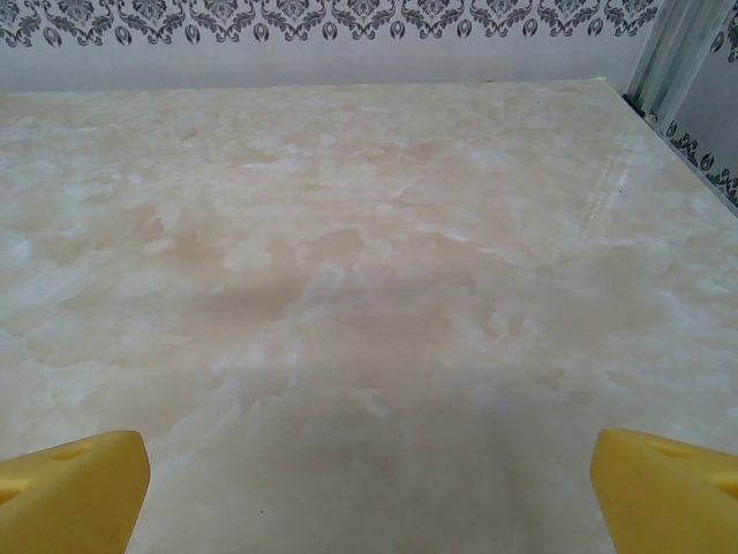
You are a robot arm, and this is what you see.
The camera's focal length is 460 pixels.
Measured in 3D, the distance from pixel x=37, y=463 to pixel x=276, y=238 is 20 centimetres.
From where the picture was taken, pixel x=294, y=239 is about 27 centimetres away.
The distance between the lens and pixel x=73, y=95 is 40 centimetres.
